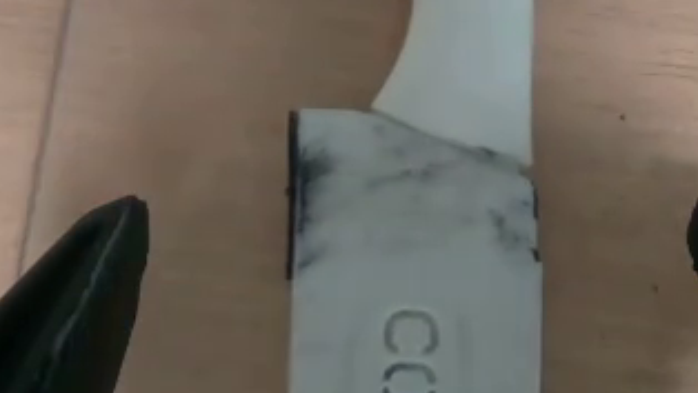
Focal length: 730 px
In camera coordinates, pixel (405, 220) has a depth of 13.1 centimeters.
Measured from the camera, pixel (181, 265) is 14.7 centimeters away.
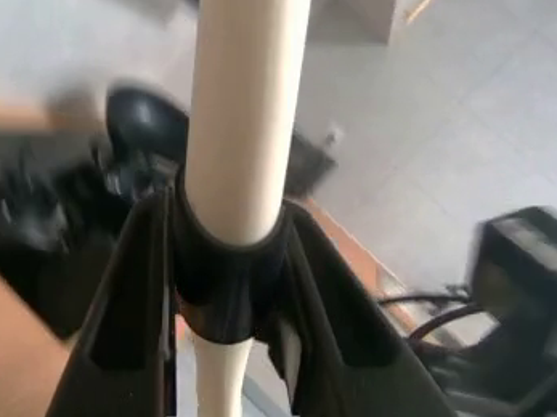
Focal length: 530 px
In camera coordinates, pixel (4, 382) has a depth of 51.7 centimeters.
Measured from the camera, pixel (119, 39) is 108.4 centimeters away.
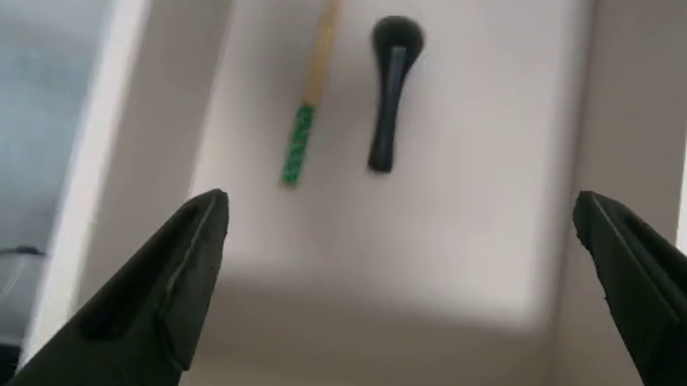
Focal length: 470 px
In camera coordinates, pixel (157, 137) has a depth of 31.5 centimeters.
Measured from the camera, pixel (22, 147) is 83.8 centimeters away.
